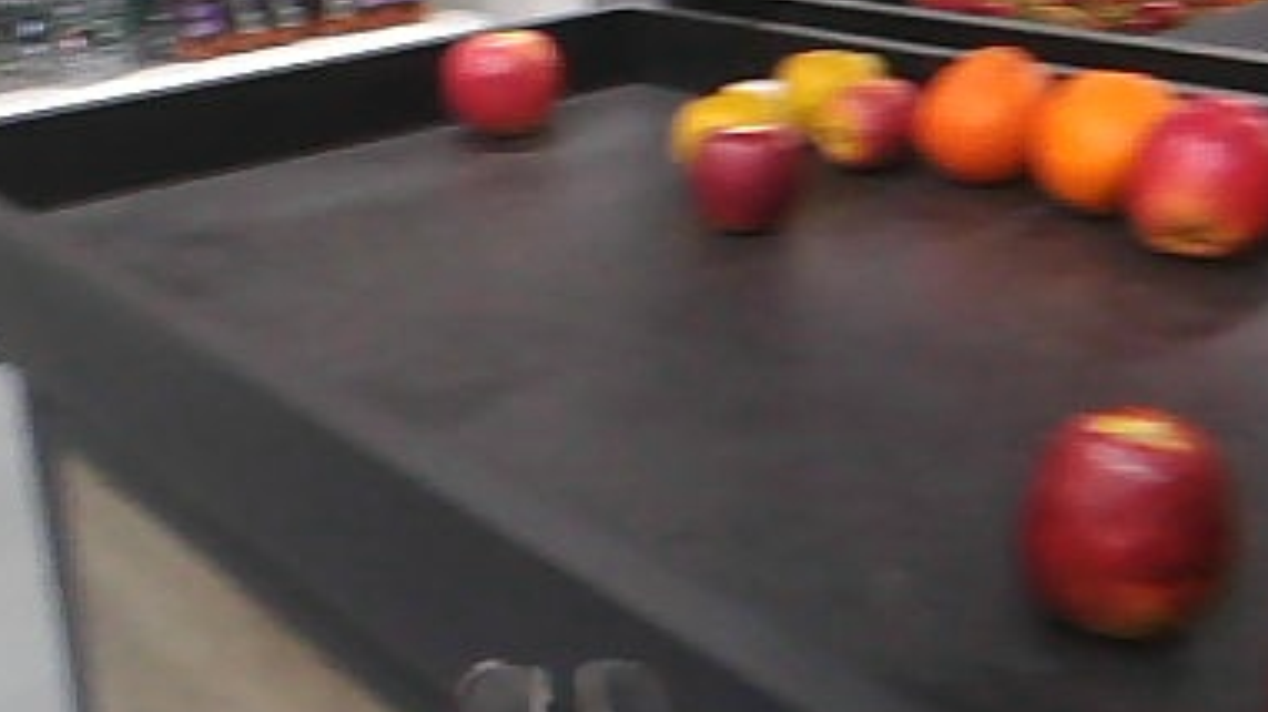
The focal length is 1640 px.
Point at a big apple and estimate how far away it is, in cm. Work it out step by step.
Pixel: (504, 78)
Opposite edges: (440, 84), (564, 84)
Apparent size = 564 - 440 = 124 px
True size ≈ 10.4 cm
Distance = focal length · true size / apparent size = 1640 · 10.4 / 124 = 137.5 cm
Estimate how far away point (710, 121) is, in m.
1.162
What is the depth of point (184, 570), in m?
1.048
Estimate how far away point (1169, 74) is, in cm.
122.9
